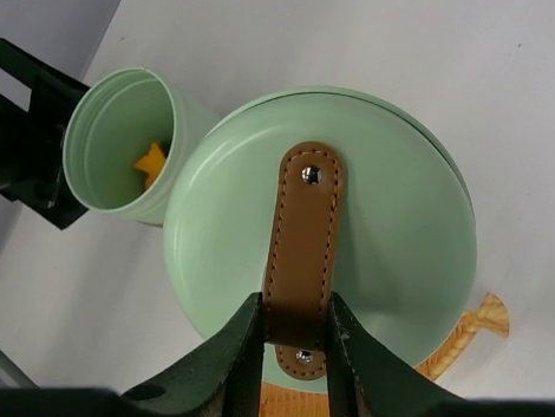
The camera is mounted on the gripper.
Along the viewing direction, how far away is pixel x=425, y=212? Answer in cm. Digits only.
14.2
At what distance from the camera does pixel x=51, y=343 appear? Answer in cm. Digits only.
53.5
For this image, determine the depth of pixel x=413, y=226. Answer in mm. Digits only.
144
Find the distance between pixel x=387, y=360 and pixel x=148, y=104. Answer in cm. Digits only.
34.6
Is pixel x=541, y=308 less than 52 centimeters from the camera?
Yes
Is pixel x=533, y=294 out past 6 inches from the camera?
Yes
